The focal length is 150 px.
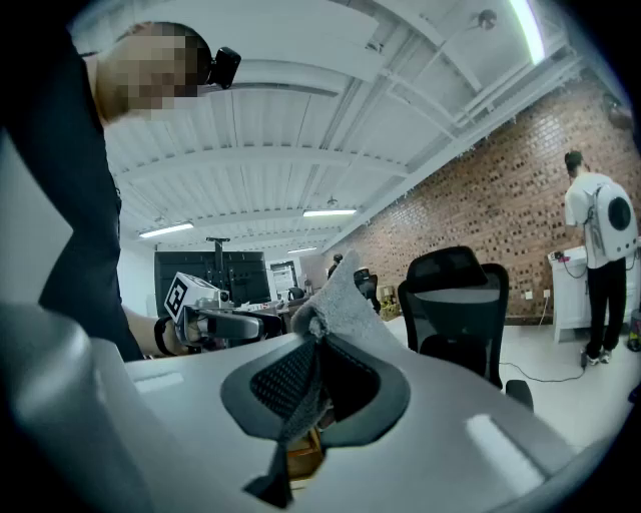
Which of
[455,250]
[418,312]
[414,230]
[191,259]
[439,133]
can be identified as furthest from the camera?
[414,230]

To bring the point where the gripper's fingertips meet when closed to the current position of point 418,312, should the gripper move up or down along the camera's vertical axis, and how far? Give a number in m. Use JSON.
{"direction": "down", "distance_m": 0.225}

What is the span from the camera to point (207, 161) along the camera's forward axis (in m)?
1.346

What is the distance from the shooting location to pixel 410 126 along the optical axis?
150.4cm

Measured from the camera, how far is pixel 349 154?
1.992m

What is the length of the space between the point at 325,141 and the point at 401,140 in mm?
1160

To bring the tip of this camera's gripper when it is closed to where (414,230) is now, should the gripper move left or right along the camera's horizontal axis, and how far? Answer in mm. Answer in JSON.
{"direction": "right", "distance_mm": 1738}

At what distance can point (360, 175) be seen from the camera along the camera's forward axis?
2.570 metres

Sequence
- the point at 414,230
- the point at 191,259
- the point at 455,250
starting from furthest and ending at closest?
the point at 414,230
the point at 191,259
the point at 455,250

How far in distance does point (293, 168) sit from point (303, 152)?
40.6 cm

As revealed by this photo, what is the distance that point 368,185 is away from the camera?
2.942 m

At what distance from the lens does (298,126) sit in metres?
1.421

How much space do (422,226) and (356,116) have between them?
2033 mm

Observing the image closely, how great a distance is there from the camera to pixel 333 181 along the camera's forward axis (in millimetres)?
2635

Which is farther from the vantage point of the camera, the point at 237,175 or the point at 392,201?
the point at 392,201

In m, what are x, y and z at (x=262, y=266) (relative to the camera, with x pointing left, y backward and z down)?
(0.702, -1.759, 0.119)

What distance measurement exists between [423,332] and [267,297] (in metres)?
1.546

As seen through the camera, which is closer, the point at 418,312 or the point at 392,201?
the point at 418,312

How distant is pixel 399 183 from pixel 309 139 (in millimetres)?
1969

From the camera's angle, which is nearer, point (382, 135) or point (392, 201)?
point (382, 135)

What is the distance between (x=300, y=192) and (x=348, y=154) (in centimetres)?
115.4

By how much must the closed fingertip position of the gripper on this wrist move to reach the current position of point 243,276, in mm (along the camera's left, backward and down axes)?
(793, -1359, 153)

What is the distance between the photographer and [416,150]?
1.984 metres

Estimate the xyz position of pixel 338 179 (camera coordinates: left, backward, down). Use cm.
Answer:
(-30.9, -259.4, -139.8)

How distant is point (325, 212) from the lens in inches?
116.43

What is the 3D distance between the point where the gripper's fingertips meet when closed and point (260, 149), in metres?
2.119

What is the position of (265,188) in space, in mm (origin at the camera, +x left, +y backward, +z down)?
(962, -2431, -1174)
